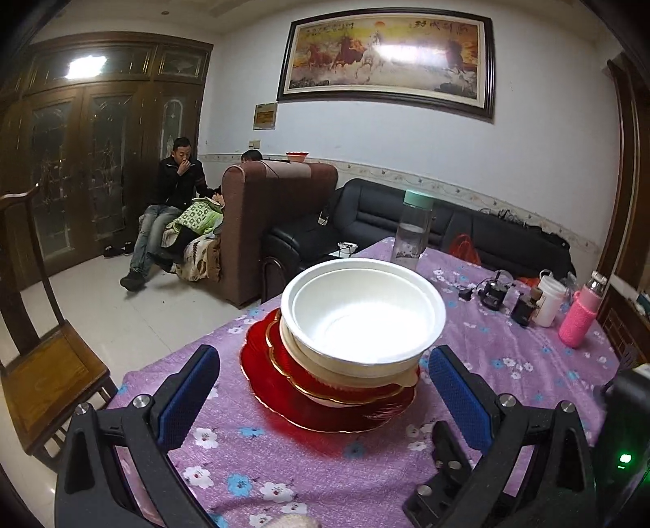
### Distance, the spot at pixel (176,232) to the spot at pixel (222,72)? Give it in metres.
Approximately 2.265 m.

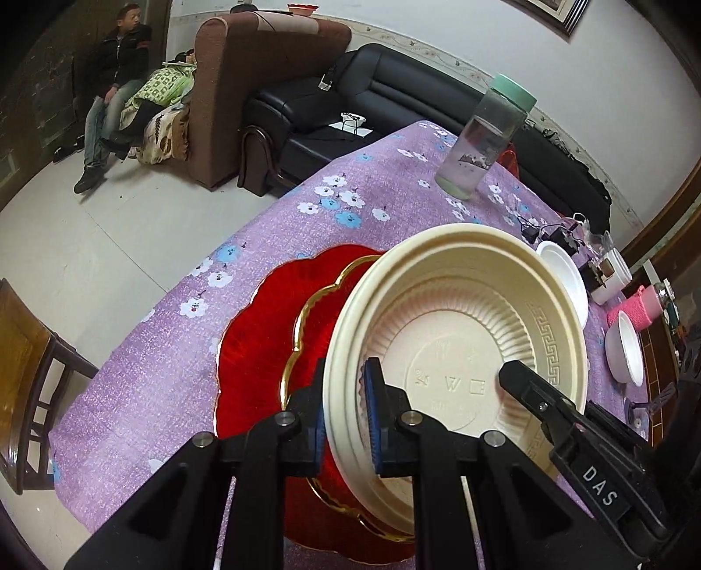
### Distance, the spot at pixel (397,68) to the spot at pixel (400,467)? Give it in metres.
Approximately 1.606 m.

